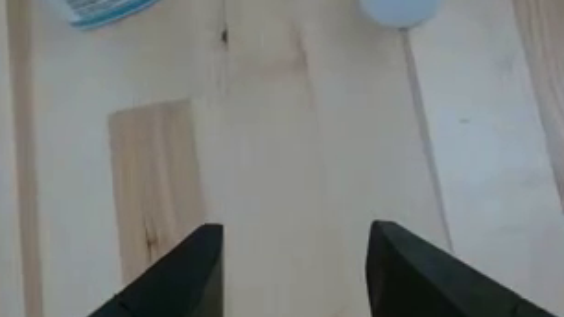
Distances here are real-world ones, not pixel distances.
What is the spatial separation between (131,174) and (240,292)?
2.65 inches

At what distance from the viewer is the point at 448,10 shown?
0.838 ft

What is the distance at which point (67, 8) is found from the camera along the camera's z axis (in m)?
0.241

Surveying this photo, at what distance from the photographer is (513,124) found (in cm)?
24.5

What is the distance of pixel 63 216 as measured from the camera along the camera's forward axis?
252 millimetres

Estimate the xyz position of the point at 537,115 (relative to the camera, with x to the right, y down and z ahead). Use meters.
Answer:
(0.101, -0.017, 0.245)

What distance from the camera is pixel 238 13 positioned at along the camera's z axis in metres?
0.262

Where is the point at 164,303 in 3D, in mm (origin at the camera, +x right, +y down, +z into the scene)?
(-14, 18, 73)

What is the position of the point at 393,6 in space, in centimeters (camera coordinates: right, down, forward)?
(4.2, -5.8, 23.4)

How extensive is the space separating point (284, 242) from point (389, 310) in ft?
0.493

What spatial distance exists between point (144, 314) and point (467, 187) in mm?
194

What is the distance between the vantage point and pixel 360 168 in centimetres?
24.7

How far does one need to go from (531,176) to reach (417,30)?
7.4 cm

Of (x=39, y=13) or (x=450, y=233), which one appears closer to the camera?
(x=450, y=233)

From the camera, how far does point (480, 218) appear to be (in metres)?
0.240

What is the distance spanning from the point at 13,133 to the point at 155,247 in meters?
0.083

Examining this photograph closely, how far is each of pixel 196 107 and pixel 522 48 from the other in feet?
0.446

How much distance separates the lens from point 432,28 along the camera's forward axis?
254 millimetres

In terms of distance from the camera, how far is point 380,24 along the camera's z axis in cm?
25.6

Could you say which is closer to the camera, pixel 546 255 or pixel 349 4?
pixel 546 255

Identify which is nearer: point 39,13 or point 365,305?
point 365,305
